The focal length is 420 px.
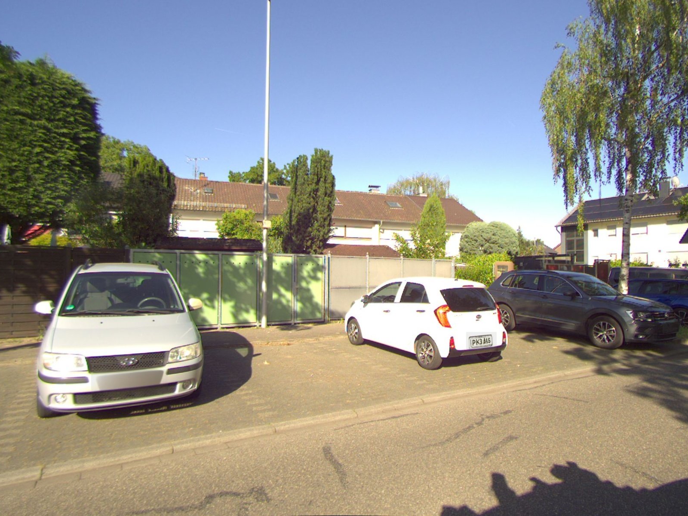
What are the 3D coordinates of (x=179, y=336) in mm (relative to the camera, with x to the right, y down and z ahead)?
(-1987, 907, 5085)

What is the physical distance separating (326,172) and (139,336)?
9.29 metres

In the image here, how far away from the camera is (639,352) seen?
362 inches

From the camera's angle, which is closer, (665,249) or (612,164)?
(612,164)

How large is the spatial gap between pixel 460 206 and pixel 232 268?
1278 inches

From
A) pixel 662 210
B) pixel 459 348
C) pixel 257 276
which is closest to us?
pixel 459 348

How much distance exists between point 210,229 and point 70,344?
25.8 m

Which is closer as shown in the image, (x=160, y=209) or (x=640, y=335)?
(x=640, y=335)

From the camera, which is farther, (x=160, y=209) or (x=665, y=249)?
(x=665, y=249)

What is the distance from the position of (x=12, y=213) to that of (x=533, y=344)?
15406mm

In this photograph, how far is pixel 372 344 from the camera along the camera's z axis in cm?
840

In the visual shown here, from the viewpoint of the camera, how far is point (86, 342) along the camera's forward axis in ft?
15.2

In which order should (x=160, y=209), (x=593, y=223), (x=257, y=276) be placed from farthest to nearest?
(x=593, y=223), (x=160, y=209), (x=257, y=276)

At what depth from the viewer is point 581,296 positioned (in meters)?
9.84

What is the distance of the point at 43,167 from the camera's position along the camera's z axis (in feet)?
44.7

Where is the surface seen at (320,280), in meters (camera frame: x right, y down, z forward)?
(-0.68, 0.61, 12.08)

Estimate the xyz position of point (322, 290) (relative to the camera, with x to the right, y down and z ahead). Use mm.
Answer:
(-612, 906, 12061)

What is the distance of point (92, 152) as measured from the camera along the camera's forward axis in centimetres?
1568

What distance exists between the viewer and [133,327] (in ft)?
16.3

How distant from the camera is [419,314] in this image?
23.8 ft

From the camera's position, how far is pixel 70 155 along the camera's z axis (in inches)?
570

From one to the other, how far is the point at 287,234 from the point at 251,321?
338cm

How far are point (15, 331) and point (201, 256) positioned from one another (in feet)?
14.3
